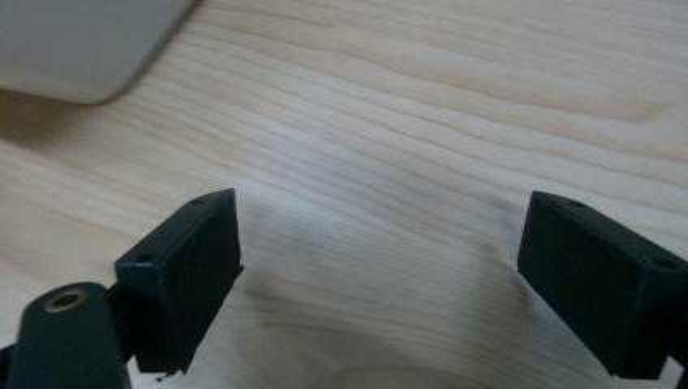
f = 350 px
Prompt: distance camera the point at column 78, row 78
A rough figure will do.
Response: 0.13 m from the camera.

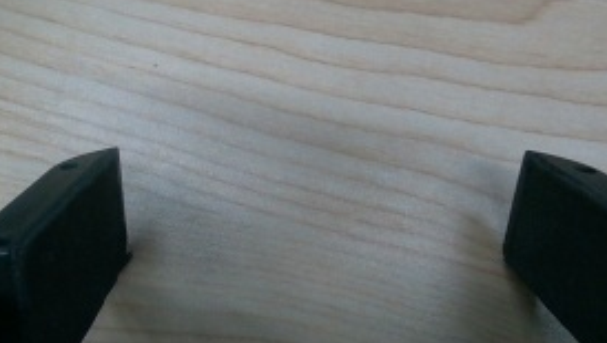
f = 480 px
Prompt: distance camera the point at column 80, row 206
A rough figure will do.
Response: 0.07 m from the camera.

